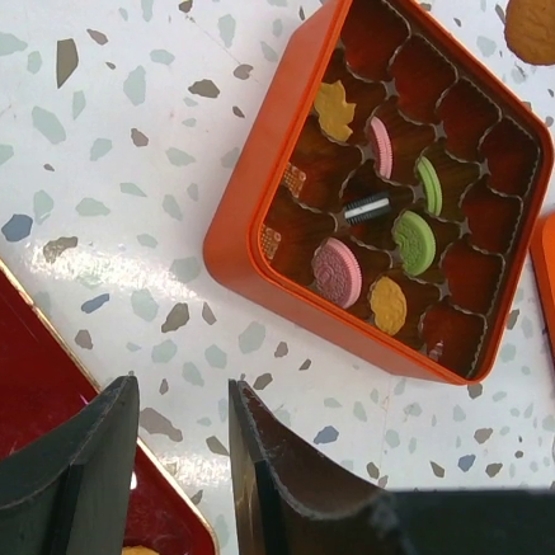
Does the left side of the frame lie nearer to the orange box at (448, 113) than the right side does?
no
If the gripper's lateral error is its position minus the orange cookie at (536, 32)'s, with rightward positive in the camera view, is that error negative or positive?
negative
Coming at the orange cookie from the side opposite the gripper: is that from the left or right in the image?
right
